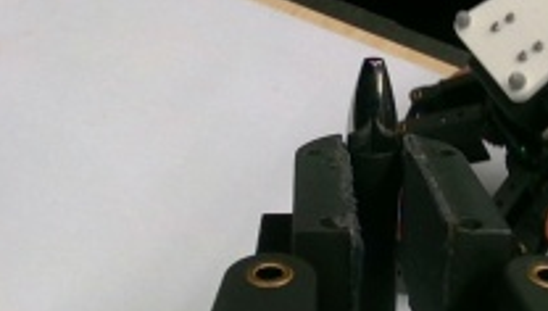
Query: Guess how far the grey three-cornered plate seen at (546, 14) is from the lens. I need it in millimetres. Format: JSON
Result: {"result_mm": 213}
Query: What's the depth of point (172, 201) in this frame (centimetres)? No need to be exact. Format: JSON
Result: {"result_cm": 31}
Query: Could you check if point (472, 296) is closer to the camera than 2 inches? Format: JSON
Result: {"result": false}
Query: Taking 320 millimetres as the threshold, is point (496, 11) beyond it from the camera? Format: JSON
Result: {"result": false}
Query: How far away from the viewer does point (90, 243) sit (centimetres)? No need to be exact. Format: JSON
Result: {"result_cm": 28}
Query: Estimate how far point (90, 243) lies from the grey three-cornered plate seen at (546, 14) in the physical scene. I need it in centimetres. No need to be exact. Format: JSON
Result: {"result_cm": 23}
